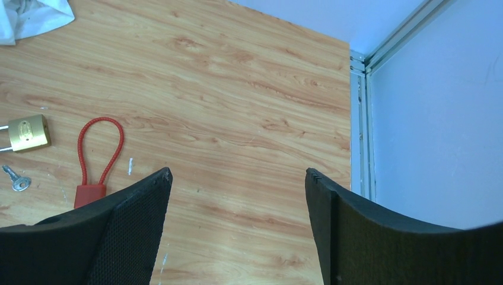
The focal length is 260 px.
Tell me the sideways distance I'd have to cover to line up with the small key seen at x=21, y=181. I need it in mm. Left: 298 mm.
Question for the scene: gripper goes 200 mm ahead in its facing direction — is the small key seen at x=21, y=181 still beyond it? Return a boolean. False
From the tips of the fingers, how far forward along the approach axis is the brass padlock seen at x=28, y=130 (mm)? 153 mm.
Is the brass padlock seen at x=28, y=130 left or right of the robot hand? Left.
